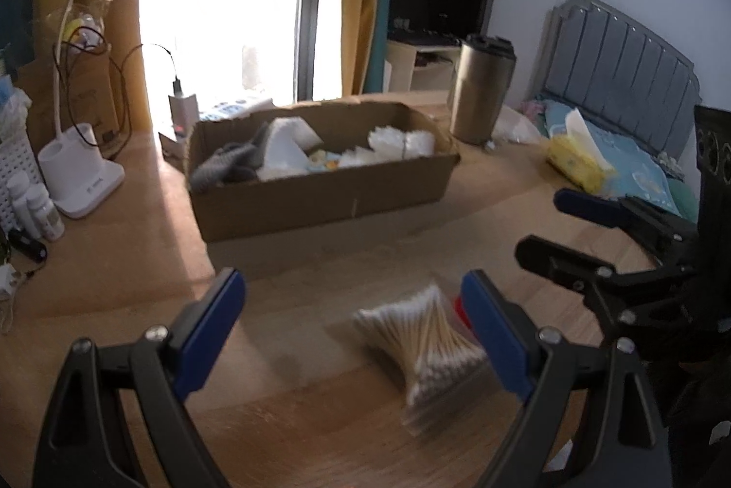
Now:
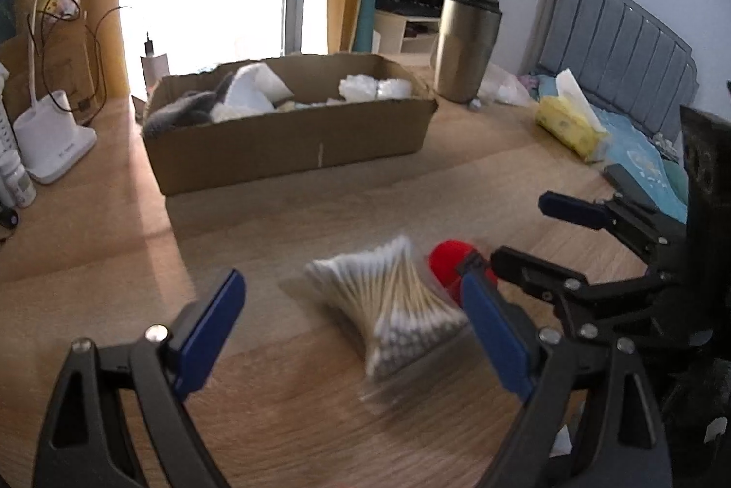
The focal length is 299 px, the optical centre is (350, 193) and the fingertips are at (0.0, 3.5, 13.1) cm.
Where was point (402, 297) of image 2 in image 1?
[435, 339]
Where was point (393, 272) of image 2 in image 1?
[428, 318]
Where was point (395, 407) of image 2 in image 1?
[429, 429]
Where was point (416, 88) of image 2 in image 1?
[439, 140]
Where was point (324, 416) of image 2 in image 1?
[370, 439]
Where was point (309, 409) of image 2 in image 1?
[357, 435]
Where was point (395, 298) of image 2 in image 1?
[430, 340]
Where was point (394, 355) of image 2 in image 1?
[430, 388]
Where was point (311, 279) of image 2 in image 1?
[357, 326]
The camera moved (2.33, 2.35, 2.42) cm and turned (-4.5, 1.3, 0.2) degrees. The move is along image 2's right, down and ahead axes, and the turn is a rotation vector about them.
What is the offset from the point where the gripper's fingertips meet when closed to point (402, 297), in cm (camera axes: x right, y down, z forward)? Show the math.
In image 1: (435, 339)
Lens distortion: too large to triangulate
Estimated depth ≈ 15.4 cm
Right of the camera ≈ 2.8 cm
Down from the camera ≈ 5.6 cm
Offset = (right, down, depth) - fingertips = (2.8, 5.6, 15.4) - (0.0, 3.5, 13.1) = (2.8, 2.1, 2.3) cm
Between the fingers? no
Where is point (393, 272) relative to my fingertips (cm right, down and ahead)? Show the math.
In image 1: (428, 318)
Lens distortion: too large to triangulate
Estimated depth ≈ 16.5 cm
Right of the camera ≈ 2.5 cm
Down from the camera ≈ 4.5 cm
Offset = (right, down, depth) - fingertips = (2.5, 4.5, 16.5) - (0.0, 3.5, 13.1) = (2.5, 1.0, 3.4) cm
Between the fingers? no
